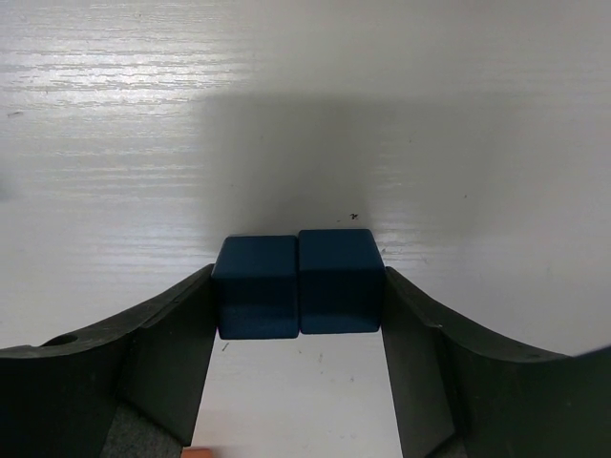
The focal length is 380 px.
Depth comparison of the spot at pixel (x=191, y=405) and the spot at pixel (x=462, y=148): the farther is the spot at pixel (x=462, y=148).
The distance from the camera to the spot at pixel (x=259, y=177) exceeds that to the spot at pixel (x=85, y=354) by 81mm.
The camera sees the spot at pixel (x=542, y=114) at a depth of 137mm.
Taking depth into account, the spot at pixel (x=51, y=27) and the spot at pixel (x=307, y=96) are 83mm apart.
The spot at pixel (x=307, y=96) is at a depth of 130mm.
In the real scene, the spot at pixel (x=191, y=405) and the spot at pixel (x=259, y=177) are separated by 80mm, point to point.
